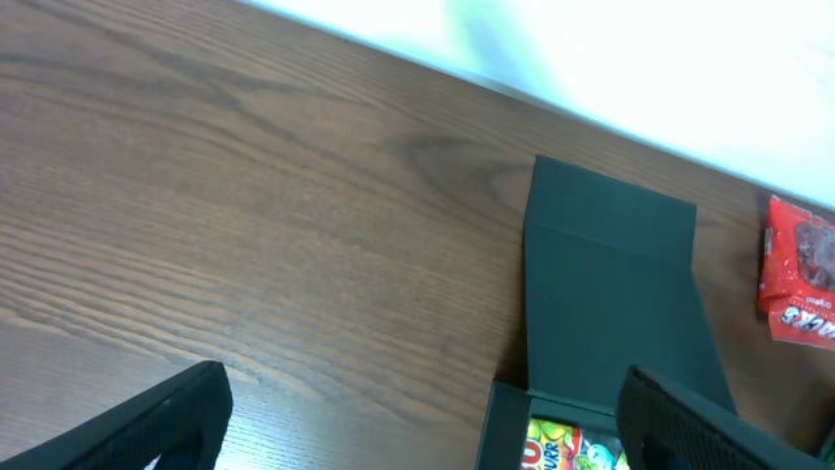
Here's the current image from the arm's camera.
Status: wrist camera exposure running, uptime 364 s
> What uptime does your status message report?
364 s
> Does the lid at (x=613, y=300) appear on the left or right relative to the tool tip?
right
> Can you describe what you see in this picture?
A brown wooden surface holds an open dark box with colourful wrapped items inside and a red packet to the right, with a bright white area at the top and two black gripper fingers at the bottom.
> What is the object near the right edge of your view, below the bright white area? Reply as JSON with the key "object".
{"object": "red packet"}
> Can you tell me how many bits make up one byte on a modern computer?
Eight bits
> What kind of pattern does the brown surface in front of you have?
Wood grain
